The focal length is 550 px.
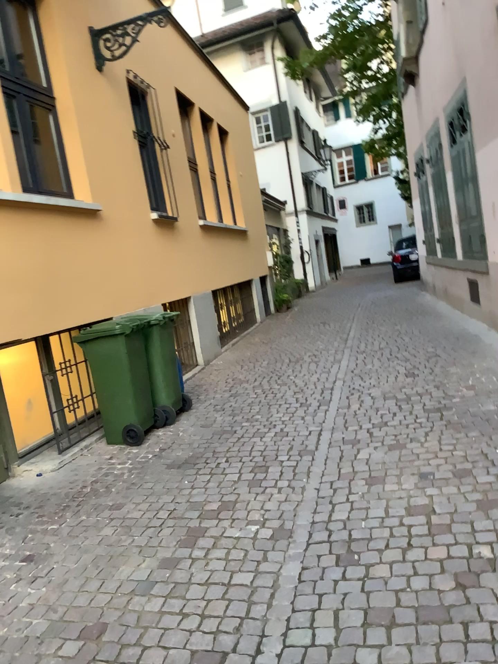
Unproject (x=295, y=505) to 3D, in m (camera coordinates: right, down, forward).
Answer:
(0.27, 1.02, 3.12)

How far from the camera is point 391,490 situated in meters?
3.10

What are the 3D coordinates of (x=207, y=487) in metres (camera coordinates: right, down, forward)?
(-0.26, 1.04, 3.53)

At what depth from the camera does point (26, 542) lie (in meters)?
3.06

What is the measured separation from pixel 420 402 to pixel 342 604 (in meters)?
2.64

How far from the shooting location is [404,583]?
2.25 m

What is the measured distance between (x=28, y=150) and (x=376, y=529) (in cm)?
377

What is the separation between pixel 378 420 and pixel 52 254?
115 inches

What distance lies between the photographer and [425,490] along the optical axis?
3.01 metres

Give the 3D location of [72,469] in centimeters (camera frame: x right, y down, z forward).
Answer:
(-130, 108, 411)

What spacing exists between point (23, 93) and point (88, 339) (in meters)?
2.02

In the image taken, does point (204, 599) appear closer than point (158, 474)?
Yes

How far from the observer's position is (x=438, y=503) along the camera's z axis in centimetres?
284

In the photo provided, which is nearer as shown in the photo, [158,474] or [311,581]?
[311,581]

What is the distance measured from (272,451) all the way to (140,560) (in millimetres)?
1503

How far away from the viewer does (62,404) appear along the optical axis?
4527mm

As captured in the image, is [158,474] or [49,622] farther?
[158,474]

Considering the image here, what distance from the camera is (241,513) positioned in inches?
123

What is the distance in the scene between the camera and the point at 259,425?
4.67 metres

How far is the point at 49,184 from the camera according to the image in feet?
15.2

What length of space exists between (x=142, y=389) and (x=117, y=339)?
1.54 feet
